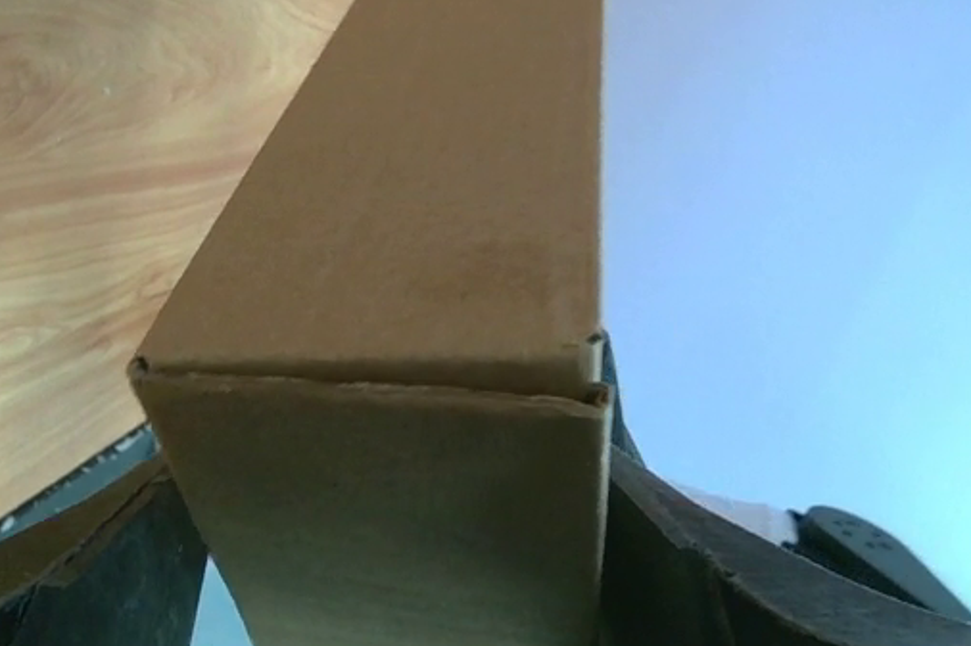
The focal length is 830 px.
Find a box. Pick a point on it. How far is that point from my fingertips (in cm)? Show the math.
Where the fingertips would meet: pixel (388, 442), depth ≈ 14.9 cm
Box: pixel (413, 455), depth ≈ 8.9 cm
Forward = object depth - fingertip depth = 8.9 - 14.9 = -6.0 cm
Right of the fingertips ≈ 0.3 cm
Down from the fingertips ≈ -0.6 cm
Straight-line distance = sqrt(forward^2 + right^2 + down^2) = sqrt((-6.0)^2 + 0.3^2 + (-0.6)^2) = 6.0 cm
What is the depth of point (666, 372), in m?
0.847
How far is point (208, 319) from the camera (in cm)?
9.0
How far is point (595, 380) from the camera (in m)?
0.080
